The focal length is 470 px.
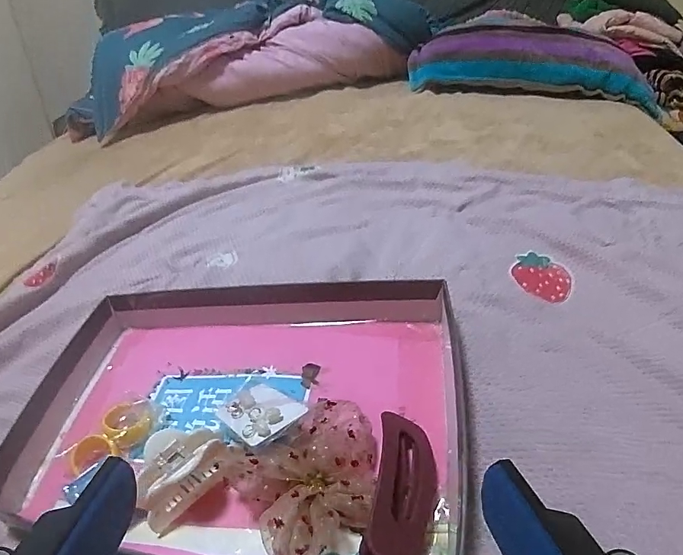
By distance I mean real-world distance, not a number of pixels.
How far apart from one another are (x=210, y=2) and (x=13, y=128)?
1.390 m

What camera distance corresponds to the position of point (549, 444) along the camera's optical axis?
9.97 inches

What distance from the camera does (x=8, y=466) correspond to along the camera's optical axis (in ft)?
0.816

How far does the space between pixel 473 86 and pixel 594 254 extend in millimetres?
754

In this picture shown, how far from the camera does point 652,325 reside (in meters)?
0.319

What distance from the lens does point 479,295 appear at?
381 mm

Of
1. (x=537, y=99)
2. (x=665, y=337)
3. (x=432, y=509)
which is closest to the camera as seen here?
(x=432, y=509)

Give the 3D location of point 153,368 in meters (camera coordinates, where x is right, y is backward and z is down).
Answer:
(-0.154, -0.357, 0.072)

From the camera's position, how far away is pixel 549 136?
727mm

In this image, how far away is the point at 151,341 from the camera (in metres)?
0.388

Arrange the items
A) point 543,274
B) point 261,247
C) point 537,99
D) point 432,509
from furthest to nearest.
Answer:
point 537,99
point 261,247
point 543,274
point 432,509

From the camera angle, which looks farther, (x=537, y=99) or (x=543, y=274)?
(x=537, y=99)

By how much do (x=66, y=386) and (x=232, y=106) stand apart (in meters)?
1.057

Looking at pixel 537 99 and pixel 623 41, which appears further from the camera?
pixel 623 41

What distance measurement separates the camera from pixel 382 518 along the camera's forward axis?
205mm

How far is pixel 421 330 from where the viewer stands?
358 mm

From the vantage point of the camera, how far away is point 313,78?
117.4 cm

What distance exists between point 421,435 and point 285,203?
0.371 meters

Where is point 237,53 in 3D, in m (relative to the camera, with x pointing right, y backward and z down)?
(-0.265, -1.138, -0.610)

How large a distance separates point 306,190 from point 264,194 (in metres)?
0.055

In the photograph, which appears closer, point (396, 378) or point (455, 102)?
point (396, 378)

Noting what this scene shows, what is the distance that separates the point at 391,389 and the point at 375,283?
8.8 cm

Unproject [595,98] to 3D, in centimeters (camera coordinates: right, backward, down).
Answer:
(60.7, -94.6, -44.4)
